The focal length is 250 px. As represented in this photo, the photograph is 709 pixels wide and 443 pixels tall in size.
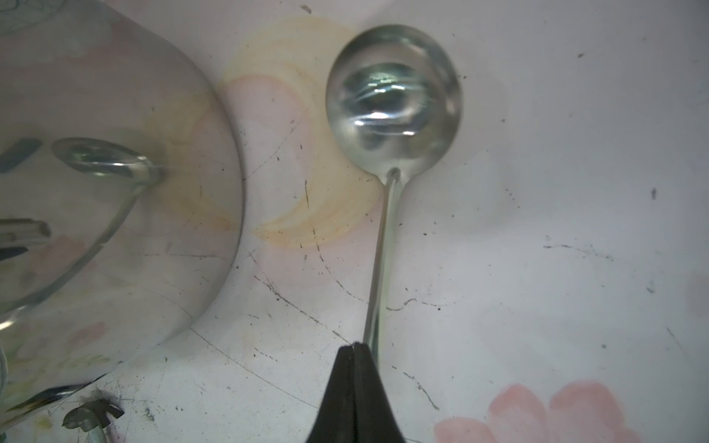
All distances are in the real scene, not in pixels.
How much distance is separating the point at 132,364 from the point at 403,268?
0.28 meters

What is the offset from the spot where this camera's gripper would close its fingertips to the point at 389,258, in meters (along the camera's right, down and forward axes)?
(0.025, -0.025, 0.066)

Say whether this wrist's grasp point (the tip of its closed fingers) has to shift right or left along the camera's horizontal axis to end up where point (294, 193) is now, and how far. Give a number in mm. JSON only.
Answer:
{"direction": "left", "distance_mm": 42}

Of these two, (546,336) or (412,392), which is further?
(412,392)

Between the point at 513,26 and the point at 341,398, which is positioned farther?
the point at 513,26

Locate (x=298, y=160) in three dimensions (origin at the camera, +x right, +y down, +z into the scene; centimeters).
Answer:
(-3.7, -3.7, 17.6)

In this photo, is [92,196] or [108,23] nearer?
[92,196]

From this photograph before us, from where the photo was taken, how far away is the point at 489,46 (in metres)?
0.14

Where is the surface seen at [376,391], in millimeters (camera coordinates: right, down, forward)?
(7, 46, 70)

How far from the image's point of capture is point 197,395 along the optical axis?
0.22 metres

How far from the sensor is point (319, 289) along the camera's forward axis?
178mm

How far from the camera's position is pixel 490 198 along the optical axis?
5.62 inches

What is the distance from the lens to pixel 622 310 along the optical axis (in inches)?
5.04

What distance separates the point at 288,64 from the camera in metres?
0.17

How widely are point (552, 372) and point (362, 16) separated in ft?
0.74

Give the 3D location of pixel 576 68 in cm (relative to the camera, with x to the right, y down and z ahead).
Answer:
(11.7, -7.1, 12.8)

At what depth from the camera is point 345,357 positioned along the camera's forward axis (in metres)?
0.09

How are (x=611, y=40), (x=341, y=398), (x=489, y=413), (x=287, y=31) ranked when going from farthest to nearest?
(x=287, y=31) → (x=489, y=413) → (x=611, y=40) → (x=341, y=398)

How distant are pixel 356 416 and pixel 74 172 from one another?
0.420 feet

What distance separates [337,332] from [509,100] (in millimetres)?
172

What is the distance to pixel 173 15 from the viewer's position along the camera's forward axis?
20.2 centimetres

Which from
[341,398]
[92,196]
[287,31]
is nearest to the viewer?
[341,398]

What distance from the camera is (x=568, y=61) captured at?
0.13 meters

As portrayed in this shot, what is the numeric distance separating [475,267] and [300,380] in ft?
0.48

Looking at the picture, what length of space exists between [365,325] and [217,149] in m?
0.15

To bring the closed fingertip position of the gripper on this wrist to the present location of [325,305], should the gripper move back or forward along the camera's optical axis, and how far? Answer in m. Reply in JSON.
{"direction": "forward", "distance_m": 0.082}

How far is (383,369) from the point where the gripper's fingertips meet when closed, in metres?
0.09
